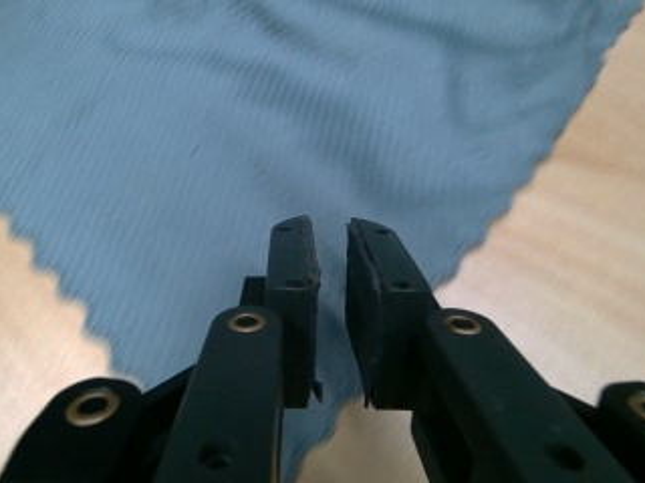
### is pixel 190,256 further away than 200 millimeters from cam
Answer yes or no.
No

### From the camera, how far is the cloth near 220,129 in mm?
144 millimeters

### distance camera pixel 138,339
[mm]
112 millimeters

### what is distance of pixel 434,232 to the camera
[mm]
131 millimeters

